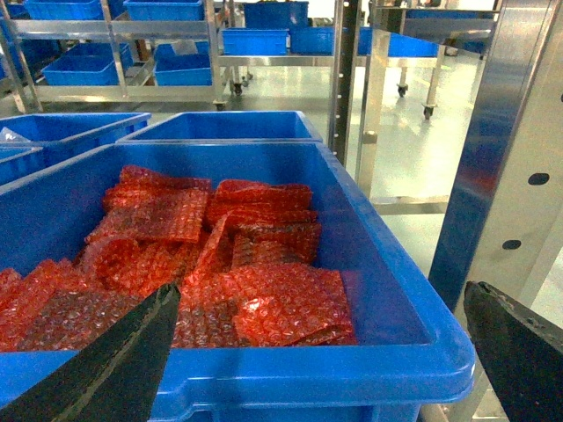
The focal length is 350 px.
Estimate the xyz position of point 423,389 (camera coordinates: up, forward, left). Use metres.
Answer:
(-0.066, 0.136, -0.053)

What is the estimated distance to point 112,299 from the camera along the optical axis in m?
0.289

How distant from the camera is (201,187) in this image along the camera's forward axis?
0.531m

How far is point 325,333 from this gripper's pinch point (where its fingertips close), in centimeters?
17.0

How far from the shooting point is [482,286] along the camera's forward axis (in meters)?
0.099

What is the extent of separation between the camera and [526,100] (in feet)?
0.637

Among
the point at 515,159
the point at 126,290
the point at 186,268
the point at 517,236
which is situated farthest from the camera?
the point at 186,268

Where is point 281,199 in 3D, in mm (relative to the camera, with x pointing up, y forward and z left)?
(27, 494, 8)

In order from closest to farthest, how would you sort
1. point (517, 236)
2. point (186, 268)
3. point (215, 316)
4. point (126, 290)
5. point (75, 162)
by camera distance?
point (517, 236) → point (215, 316) → point (126, 290) → point (186, 268) → point (75, 162)

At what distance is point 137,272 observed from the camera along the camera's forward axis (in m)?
0.340

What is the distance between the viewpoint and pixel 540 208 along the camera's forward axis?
23.0 cm

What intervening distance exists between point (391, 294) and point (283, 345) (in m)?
0.089

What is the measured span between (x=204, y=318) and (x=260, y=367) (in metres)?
0.149

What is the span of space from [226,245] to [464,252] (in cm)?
24.5

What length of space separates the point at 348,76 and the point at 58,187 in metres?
0.636

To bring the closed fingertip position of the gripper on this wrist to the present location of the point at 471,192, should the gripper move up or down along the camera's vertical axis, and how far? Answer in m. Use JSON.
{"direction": "up", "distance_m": 0.041}

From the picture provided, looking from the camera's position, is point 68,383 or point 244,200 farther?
point 244,200

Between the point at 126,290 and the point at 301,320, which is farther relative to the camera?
the point at 126,290

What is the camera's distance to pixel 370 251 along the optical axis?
0.241 m

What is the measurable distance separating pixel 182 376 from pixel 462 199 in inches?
8.68

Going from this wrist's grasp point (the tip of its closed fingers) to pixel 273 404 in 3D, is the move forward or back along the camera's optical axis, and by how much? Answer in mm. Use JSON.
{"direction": "forward", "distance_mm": 33}

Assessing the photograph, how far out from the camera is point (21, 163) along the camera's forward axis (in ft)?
1.658

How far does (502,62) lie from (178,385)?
23.9 centimetres

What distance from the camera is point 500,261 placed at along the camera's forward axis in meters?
0.252

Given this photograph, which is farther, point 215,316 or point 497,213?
point 215,316

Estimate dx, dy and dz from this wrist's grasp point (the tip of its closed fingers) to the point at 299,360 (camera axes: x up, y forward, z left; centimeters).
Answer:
(-3.3, 3.8, 0.4)

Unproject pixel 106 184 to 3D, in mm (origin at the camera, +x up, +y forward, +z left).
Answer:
(51, 519, 264)
